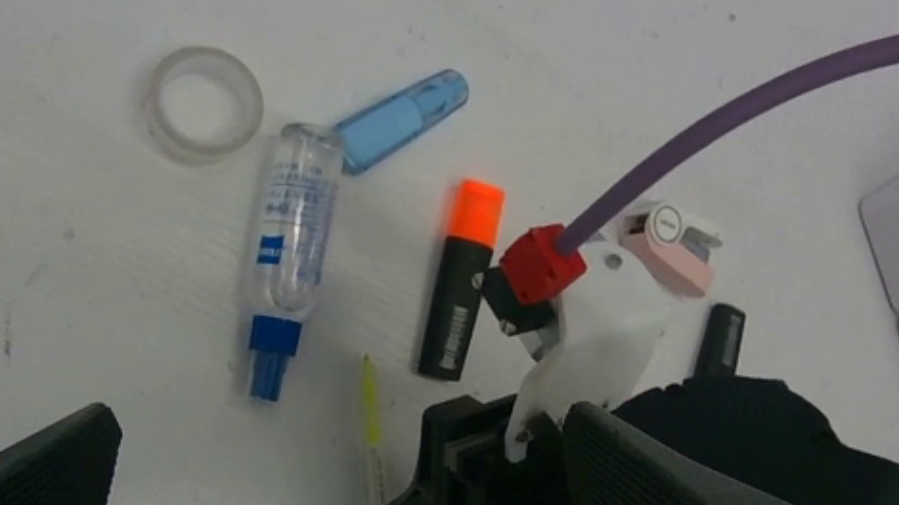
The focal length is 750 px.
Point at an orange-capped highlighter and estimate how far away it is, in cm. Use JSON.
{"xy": [467, 251], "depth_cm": 38.8}
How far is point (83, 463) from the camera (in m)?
0.135
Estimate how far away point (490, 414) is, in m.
0.267
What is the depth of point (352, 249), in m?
0.379
